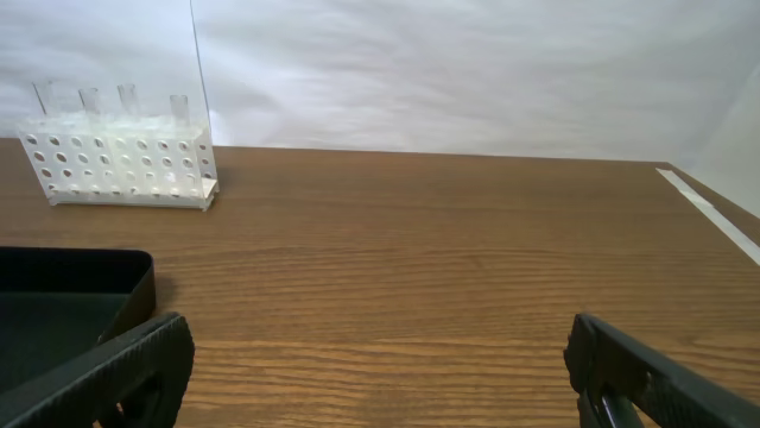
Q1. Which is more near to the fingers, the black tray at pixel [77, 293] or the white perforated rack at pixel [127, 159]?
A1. black tray

